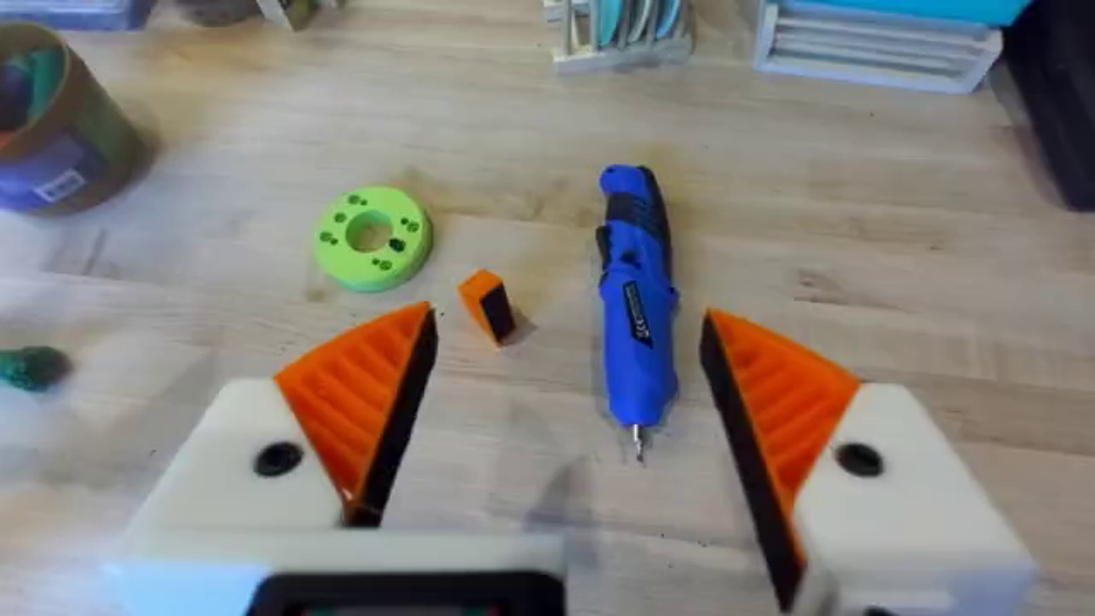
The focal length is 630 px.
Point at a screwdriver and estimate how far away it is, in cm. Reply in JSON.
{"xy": [637, 312], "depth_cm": 42.8}
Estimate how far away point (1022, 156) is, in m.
0.516
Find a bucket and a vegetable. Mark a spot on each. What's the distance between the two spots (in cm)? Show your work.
Bucket: at (55, 105), depth ≈ 46.7 cm
Vegetable: at (26, 367), depth ≈ 45.7 cm
Difference in the image plane ≈ 19.6 cm
Depth difference = 46.7 − 45.7 = 1.0 cm
Straight-line distance = √(difference in the image plane² + depth difference²) = √(19.6² + 1.0²) = 19.6 cm
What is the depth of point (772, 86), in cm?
55.9
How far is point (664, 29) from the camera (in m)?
0.542
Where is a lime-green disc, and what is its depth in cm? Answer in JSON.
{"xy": [372, 238], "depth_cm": 50.8}
